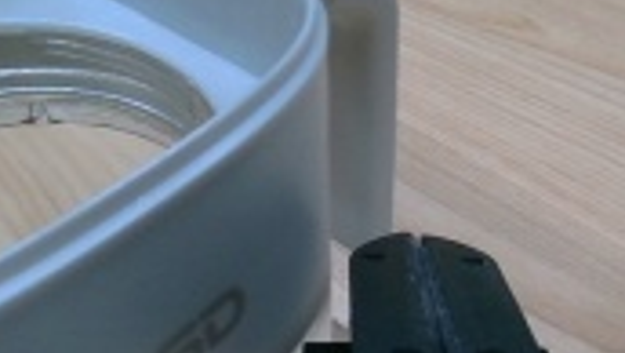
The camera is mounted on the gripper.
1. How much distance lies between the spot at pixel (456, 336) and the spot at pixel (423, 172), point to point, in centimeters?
About 14 cm
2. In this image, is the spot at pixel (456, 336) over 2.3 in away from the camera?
Yes
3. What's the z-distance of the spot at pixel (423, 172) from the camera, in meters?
About 0.23 m
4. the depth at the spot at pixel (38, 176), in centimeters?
About 23 cm
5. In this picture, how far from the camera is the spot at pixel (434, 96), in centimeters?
About 25 cm
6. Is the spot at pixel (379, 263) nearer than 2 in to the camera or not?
No
